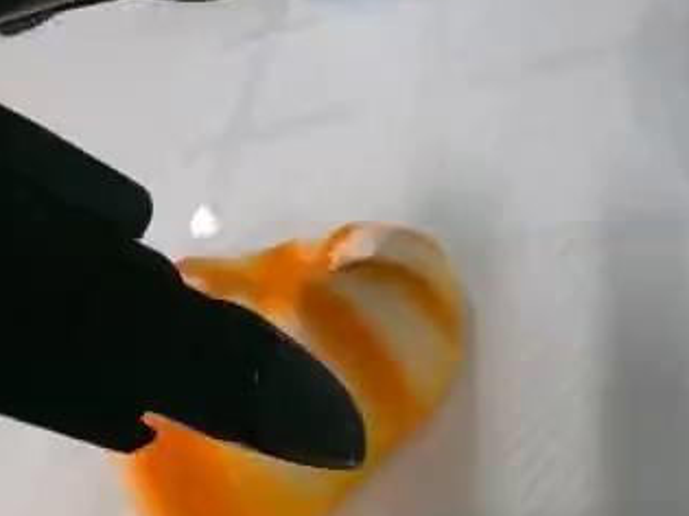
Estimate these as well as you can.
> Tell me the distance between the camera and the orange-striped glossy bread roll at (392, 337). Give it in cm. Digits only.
22
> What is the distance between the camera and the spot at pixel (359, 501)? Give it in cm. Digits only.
23
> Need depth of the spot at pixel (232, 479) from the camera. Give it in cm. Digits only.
21
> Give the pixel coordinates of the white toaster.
not in this picture
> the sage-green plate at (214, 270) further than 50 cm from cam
sage-green plate not found
